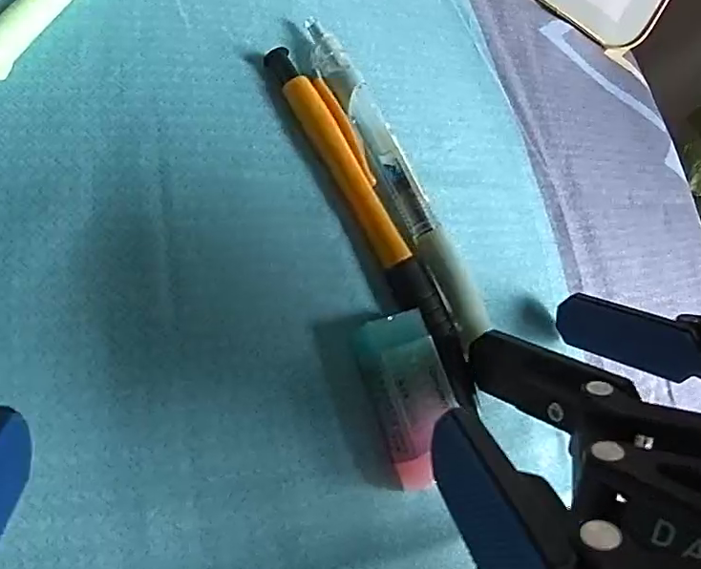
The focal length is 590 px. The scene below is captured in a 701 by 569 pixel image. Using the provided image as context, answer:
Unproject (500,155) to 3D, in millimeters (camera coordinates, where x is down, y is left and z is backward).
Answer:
(-51, -62, -228)

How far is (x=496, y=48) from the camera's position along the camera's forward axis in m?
0.26

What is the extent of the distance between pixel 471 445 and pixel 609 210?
0.19 metres

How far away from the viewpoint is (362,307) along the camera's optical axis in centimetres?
17.1

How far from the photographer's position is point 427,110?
0.22 metres

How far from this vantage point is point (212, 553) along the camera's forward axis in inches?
5.03

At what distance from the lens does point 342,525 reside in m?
0.15

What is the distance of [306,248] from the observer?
0.17 meters

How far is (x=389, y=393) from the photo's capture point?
155 mm

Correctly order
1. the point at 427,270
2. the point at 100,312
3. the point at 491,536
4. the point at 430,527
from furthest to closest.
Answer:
the point at 427,270, the point at 430,527, the point at 100,312, the point at 491,536

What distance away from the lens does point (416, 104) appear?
214 mm

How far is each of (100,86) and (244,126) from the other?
0.151 ft

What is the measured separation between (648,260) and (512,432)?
0.437 feet

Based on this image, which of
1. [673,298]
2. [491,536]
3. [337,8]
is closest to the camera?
[491,536]

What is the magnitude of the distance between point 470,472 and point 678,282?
0.23 metres

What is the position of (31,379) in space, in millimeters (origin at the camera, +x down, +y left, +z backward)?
(23, 73, -121)

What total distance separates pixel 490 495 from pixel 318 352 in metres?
0.08

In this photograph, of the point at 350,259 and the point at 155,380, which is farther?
the point at 350,259

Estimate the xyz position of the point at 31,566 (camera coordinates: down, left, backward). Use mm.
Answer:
(65, 68, -107)

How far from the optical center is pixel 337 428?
0.15 metres

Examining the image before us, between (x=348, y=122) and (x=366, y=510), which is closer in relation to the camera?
(x=366, y=510)

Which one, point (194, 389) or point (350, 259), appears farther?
point (350, 259)

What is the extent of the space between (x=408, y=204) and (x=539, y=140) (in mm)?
100
